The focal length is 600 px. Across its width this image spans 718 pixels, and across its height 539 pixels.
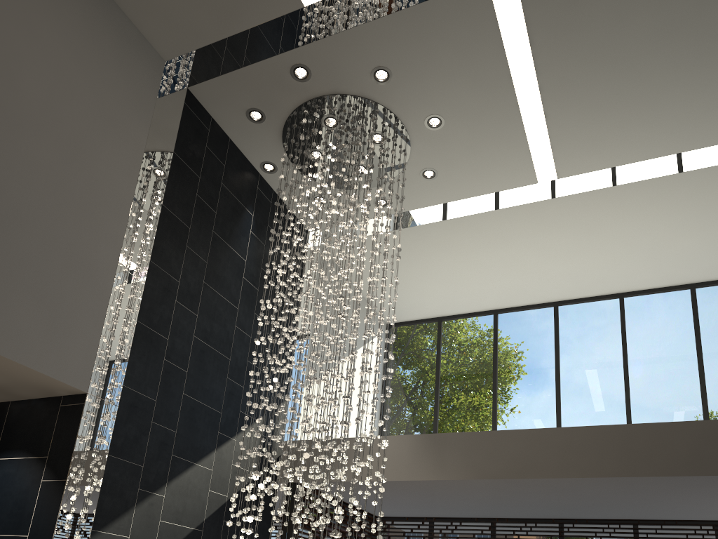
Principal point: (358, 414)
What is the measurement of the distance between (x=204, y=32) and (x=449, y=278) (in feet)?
14.4

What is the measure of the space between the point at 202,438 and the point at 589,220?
4.96m

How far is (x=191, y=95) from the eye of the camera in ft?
18.6

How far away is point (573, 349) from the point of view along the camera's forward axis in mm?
8408

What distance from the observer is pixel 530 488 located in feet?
20.3

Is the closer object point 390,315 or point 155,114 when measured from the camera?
point 155,114

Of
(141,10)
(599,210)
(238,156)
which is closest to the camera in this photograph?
(141,10)

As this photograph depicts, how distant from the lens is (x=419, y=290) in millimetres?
8727

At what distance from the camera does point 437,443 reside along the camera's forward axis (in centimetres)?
629

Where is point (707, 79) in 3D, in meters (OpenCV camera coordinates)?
(2.93, -2.82, 5.09)

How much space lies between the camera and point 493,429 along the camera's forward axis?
8.50 meters

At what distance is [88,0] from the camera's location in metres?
4.61

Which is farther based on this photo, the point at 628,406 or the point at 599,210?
the point at 628,406

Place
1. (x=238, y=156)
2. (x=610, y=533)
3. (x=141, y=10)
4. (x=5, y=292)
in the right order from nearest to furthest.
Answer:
(x=5, y=292), (x=141, y=10), (x=238, y=156), (x=610, y=533)

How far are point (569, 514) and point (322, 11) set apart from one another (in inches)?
230

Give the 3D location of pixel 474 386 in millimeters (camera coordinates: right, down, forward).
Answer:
(1691, -418, 8862)

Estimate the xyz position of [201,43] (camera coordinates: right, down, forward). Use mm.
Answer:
(-1341, -3163, 5150)

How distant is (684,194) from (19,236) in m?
6.30

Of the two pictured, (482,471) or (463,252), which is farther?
(463,252)

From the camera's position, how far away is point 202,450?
5.49 metres

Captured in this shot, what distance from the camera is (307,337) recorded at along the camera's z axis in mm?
5389

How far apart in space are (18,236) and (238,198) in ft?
8.86

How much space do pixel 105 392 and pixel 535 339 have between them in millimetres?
6156
